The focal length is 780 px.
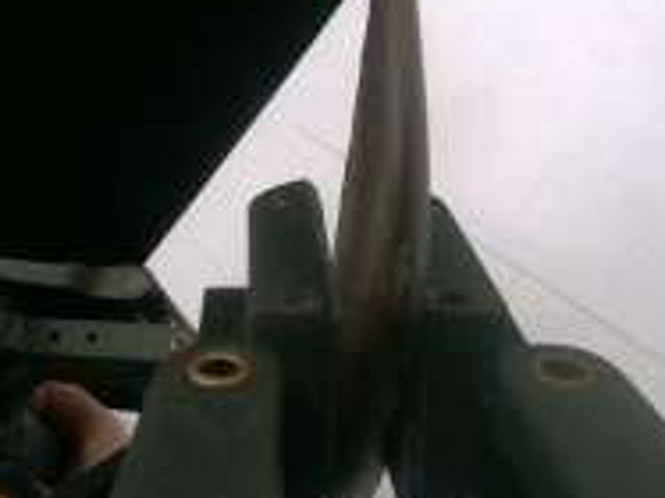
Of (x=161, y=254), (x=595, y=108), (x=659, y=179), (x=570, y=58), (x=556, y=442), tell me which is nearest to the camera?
(x=556, y=442)

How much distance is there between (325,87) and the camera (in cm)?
46.0

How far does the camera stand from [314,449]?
0.08 m

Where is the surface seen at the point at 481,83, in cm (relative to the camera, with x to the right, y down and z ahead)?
(7.0, -7.8, 36.8)

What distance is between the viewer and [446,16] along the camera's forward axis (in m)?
0.41

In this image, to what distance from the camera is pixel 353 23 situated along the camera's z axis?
47.0cm

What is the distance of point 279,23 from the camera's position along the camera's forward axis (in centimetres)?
115.1

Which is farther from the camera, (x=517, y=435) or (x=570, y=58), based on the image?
(x=570, y=58)

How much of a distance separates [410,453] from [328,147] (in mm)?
354

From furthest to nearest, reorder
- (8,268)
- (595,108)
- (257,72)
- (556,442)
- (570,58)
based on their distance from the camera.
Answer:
(257,72)
(570,58)
(595,108)
(8,268)
(556,442)

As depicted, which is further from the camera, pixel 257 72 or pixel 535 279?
pixel 257 72

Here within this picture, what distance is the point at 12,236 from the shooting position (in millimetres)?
1077

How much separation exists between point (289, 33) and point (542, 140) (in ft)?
2.95

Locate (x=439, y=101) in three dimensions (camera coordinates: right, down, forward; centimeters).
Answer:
(5.2, -7.3, 38.4)

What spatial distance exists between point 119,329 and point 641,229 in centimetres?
18.3

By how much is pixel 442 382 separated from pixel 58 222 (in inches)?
43.51

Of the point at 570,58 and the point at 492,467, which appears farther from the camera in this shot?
the point at 570,58

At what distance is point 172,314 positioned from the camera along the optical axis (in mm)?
204

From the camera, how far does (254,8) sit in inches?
44.28

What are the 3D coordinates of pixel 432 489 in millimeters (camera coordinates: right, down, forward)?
(10, 25, 82)

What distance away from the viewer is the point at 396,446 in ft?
0.28

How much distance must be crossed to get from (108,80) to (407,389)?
106.1 centimetres

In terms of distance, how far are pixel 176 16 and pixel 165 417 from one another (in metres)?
1.08
